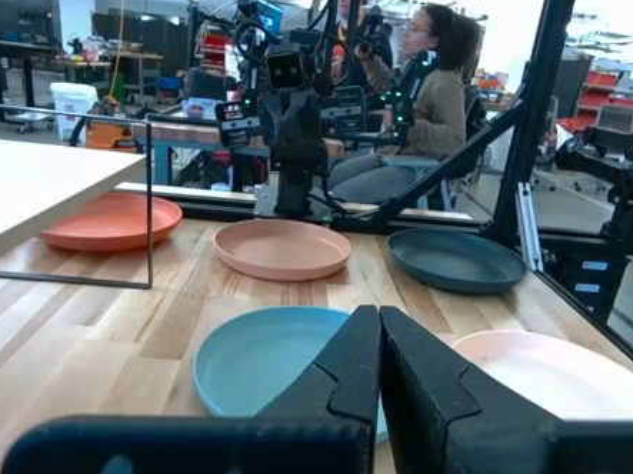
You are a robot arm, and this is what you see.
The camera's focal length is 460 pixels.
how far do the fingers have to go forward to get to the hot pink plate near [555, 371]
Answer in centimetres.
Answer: 27.8 cm
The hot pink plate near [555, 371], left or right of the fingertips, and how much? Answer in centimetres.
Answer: right by 19.5 cm
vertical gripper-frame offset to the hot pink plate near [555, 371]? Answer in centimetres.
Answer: down by 20.8 cm
